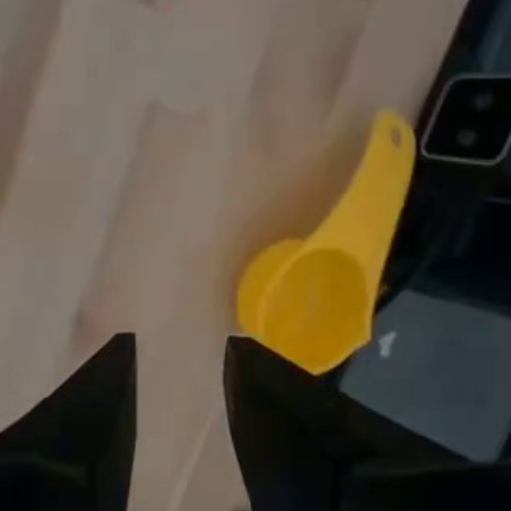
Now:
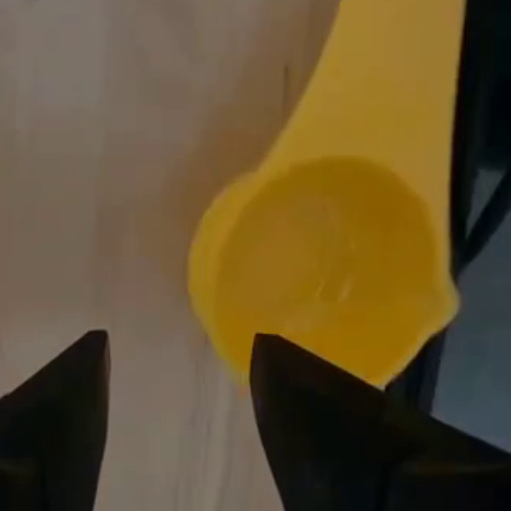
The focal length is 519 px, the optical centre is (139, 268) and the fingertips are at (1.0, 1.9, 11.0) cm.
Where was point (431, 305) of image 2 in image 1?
[358, 333]
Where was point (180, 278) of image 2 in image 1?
[231, 284]
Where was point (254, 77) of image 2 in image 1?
[306, 180]
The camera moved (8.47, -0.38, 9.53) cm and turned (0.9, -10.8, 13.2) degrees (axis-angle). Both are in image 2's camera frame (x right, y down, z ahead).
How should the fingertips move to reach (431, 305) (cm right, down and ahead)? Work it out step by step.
In image 1: (358, 333)
Lens distortion: small
With the camera's turn undone = (358, 333) rotated by (-0.9, 10.8, -13.2) degrees = (496, 279)
Shift in x = 496 - 431 = 65 px
Pixels from centre = 496 - 139 = 357 px
Depth = (focal length · move right - pixels from centre · move ahead) / shift = (519 · 8.47 - 357 · 9.53) / 65 = (4395.93 - 3402.21) / 65 = 993.72 / 65 = 15.3 cm
Right of the camera = (x - centre x) · depth / focal length = (431 - 139) · 15.3 / 519 = 8.6 cm
Down from the camera = (y - centre y) · depth / focal length = (305 - 268) · 15.3 / 519 = 1.1 cm
Offset = (right, down, depth) - fingertips = (8.6, 1.1, 15.3) - (1.0, 1.9, 11.0) = (7.6, -0.8, 4.3) cm
Between the fingers? no
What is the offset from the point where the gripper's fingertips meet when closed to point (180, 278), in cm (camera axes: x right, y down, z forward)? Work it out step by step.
In image 1: (231, 284)
Lens distortion: small
With the camera's turn undone = (231, 284) rotated by (-0.9, 10.8, -13.2) degrees = (338, 259)
Shift in x = 338 - 180 = 158 px
Pixels from centre = 338 - 139 = 199 px
Depth = (focal length · move right - pixels from centre · move ahead) / shift = (519 · 8.47 - 199 · 9.53) / 158 = (4395.93 - 1896.47) / 158 = 2499.46 / 158 = 15.8 cm
Right of the camera = (x - centre x) · depth / focal length = (180 - 139) · 15.8 / 519 = 1.2 cm
Down from the camera = (y - centre y) · depth / focal length = (278 - 268) · 15.8 / 519 = 0.3 cm
Offset = (right, down, depth) - fingertips = (1.2, 0.3, 15.8) - (1.0, 1.9, 11.0) = (0.2, -1.6, 4.8) cm
Between the fingers? no
